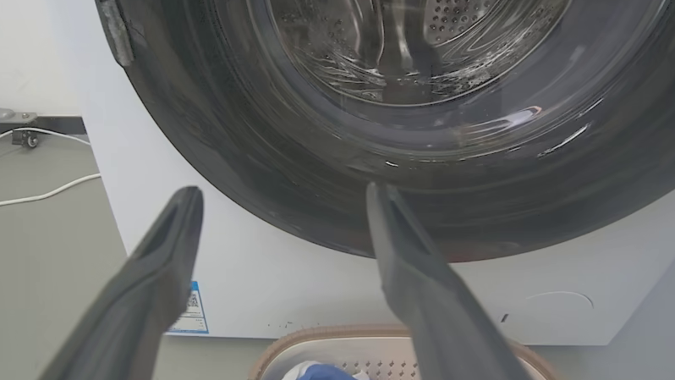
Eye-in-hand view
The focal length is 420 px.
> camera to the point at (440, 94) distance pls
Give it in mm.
398 millimetres.
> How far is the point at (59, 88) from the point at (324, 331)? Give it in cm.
91.7 centimetres.
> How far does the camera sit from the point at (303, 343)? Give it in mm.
432 millimetres.
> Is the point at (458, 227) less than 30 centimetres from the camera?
No.
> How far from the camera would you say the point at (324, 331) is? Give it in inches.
17.1 inches.
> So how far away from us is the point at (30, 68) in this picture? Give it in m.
0.908 metres.
